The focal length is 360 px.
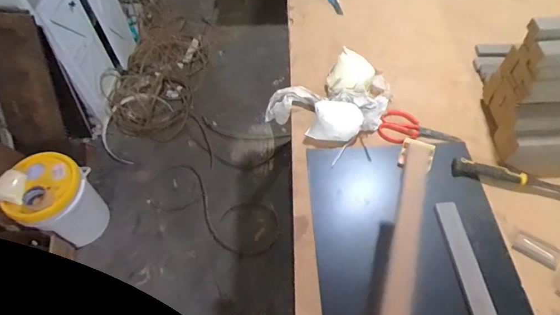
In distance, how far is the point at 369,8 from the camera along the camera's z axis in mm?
1172

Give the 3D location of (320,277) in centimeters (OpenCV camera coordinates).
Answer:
(7.9, 23.5, 70.4)

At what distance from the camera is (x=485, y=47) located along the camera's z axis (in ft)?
3.34

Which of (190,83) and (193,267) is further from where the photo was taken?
(190,83)

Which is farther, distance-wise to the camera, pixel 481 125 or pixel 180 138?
pixel 180 138

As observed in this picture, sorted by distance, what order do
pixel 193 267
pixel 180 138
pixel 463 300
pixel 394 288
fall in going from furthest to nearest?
pixel 180 138, pixel 193 267, pixel 463 300, pixel 394 288

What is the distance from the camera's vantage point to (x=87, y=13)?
1.61m

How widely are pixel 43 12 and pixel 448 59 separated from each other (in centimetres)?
155.0

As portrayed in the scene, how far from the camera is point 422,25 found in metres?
1.15

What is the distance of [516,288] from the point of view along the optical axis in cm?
68.0

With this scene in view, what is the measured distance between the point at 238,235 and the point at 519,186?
46.90 inches

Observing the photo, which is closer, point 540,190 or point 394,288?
point 394,288

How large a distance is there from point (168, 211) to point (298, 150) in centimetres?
115.7

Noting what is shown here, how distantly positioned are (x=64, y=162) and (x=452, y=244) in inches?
55.50

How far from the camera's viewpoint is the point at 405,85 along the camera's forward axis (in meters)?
0.96

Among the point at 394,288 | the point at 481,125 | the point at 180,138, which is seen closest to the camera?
the point at 394,288

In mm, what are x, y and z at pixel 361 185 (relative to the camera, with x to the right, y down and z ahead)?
(183, 63, 817)

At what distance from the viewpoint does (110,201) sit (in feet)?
5.67

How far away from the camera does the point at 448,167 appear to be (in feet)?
2.69

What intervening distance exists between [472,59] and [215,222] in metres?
1.27

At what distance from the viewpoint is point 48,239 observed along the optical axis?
4.792 feet

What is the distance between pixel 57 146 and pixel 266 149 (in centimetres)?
110.5

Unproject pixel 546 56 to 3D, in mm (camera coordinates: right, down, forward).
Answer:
(515, -196, 713)
